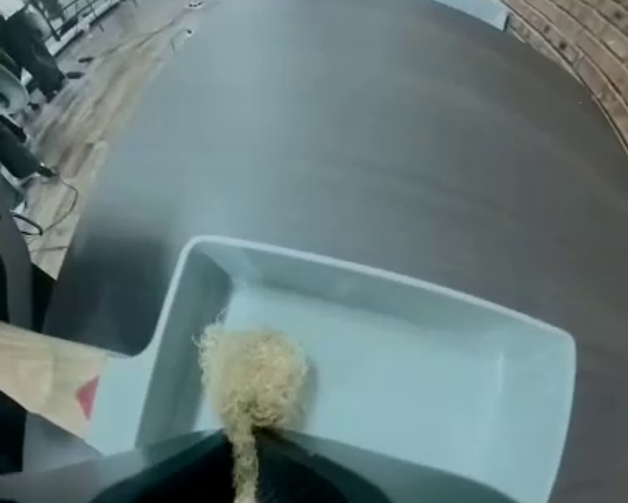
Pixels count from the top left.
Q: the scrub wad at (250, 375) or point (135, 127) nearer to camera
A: the scrub wad at (250, 375)
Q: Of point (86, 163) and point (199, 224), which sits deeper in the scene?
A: point (86, 163)
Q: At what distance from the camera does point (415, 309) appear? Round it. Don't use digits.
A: twelve centimetres
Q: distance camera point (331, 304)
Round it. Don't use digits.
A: thirteen centimetres
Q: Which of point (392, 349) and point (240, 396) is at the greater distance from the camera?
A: point (392, 349)
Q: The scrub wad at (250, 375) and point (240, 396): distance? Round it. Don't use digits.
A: one centimetre
